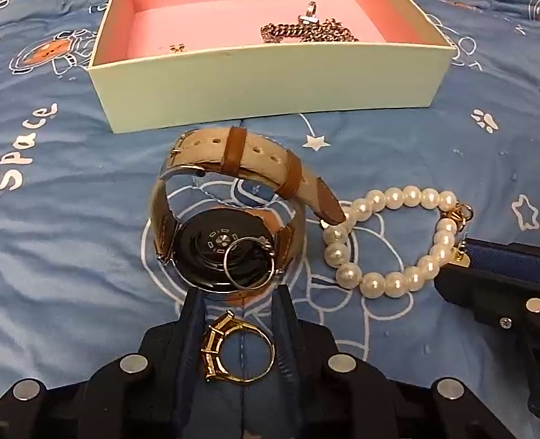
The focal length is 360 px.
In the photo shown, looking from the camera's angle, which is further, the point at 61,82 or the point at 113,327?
the point at 61,82

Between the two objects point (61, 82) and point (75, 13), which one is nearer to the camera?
point (61, 82)

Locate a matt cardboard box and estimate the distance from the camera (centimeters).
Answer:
[271,91], 18.0 centimeters

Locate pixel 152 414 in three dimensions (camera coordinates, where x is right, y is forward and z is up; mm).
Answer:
(-25, 67, -43)

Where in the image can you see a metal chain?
(308, 31)

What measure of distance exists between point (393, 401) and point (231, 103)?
0.16 meters

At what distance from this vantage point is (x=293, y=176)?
4.15 inches

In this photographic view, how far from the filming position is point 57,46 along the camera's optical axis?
0.793 ft

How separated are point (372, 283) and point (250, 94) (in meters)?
0.11

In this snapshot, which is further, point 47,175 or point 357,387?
point 47,175

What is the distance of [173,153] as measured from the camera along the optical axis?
4.11 inches

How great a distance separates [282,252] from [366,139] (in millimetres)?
89

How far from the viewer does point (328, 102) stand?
19.3 cm

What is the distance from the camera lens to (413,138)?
0.615 ft

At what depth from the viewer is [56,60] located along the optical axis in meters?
0.23

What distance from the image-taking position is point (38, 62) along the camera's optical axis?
0.730ft

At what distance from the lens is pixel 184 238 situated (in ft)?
0.45

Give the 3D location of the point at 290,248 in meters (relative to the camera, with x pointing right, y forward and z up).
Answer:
(0.008, 0.134, -0.011)

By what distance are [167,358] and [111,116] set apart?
13.8 centimetres
